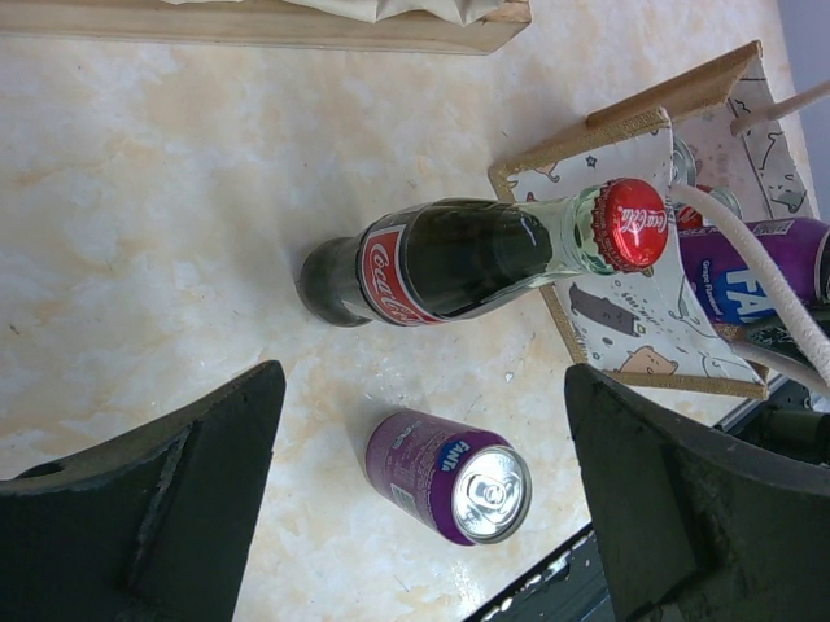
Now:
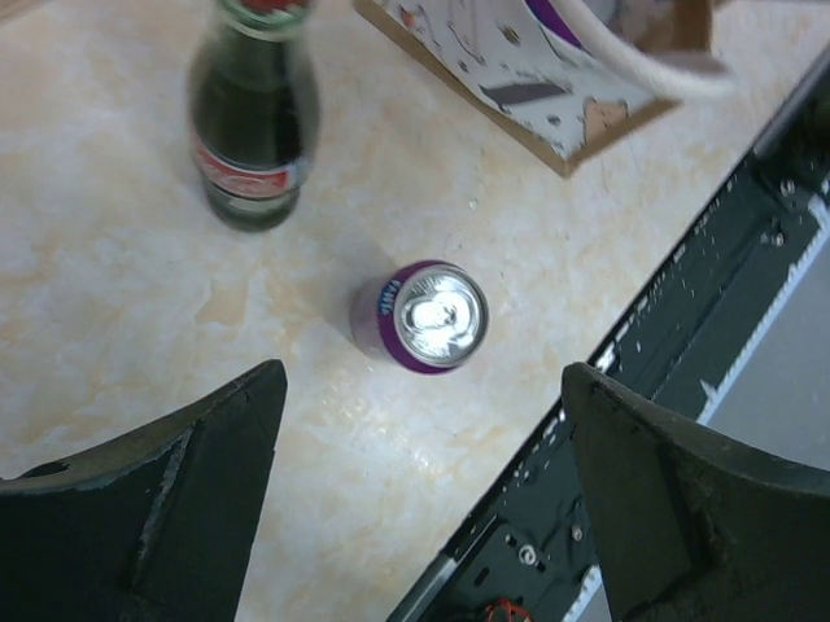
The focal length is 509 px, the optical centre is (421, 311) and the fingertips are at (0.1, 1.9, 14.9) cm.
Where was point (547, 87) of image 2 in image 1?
[626, 320]
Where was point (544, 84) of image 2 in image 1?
[630, 314]
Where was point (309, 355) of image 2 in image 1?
[316, 457]
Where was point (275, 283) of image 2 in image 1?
[319, 374]
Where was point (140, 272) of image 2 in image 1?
[204, 310]
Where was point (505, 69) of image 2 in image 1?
[616, 285]
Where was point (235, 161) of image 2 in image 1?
[415, 289]
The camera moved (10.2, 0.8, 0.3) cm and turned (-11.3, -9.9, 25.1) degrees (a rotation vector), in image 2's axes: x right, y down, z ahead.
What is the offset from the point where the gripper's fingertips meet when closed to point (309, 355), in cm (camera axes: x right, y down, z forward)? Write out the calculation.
In image 1: (316, 457)
Lens distortion: small
With the camera's turn undone = (316, 457) rotated by (11.3, 9.9, -25.1) degrees = (452, 365)
Shift in x = 452 - 309 = 143 px
Pixels from centre = 452 - 421 = 31 px
Depth = (focal length * move right - pixels from centre * move ahead) / shift = (509 * 10.2 - 31 * 0.3) / 143 = (5191.8 - 9.3) / 143 = 5182.5 / 143 = 36.2 cm
Right of the camera = (x - centre x) * depth / focal length = (309 - 421) * 36.2 / 509 = -8.0 cm
Down from the camera = (y - centre y) * depth / focal length = (355 - 311) * 36.2 / 509 = 3.1 cm
Offset = (right, down, depth) - fingertips = (-8.0, 3.1, 36.2) - (0.1, 1.9, 14.9) = (-8.1, 1.2, 21.3) cm
Would closing now pinch that exact spot? no
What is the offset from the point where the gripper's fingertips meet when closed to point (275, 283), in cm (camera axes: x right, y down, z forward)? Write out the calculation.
In image 1: (319, 374)
Lens distortion: small
With the camera's turn undone = (319, 374) rotated by (11.3, 9.9, -25.1) degrees = (420, 293)
Shift in x = 420 - 275 = 145 px
Pixels from centre = 420 - 421 = -1 px
Depth = (focal length * move right - pixels from centre * move ahead) / shift = (509 * 10.2 - (-1) * 0.3) / 145 = (5191.8 - (-0.3)) / 145 = 5192.1 / 145 = 35.8 cm
Right of the camera = (x - centre x) * depth / focal length = (275 - 421) * 35.8 / 509 = -10.3 cm
Down from the camera = (y - centre y) * depth / focal length = (283 - 311) * 35.8 / 509 = -2.0 cm
Offset = (right, down, depth) - fingertips = (-10.3, -2.0, 35.8) - (0.1, 1.9, 14.9) = (-10.4, -3.9, 20.9) cm
Would closing now pinch that exact spot? no
